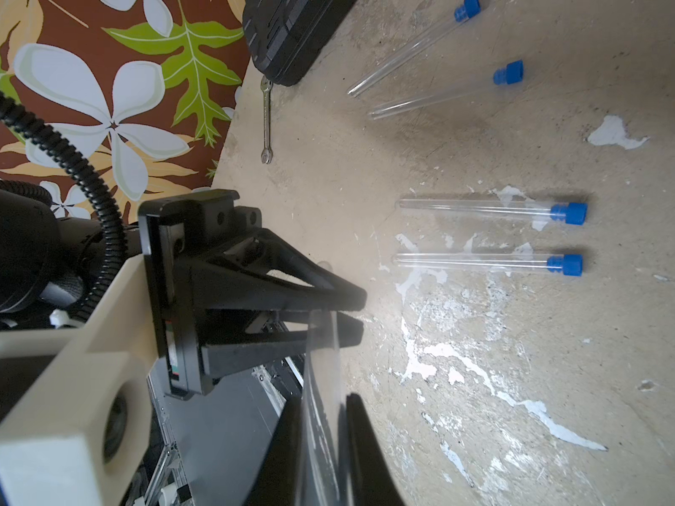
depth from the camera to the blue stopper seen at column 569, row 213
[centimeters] Its depth is about 22.9 cm.
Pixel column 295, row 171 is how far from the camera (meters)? The camera is 0.451 m from pixel column 295, row 171.
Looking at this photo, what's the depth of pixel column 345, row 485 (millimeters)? 71 mm or so.
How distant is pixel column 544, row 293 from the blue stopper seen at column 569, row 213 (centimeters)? Just about 6.3 cm.
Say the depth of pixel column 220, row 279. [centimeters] That's 12.9 cm.
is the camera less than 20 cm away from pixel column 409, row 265 No
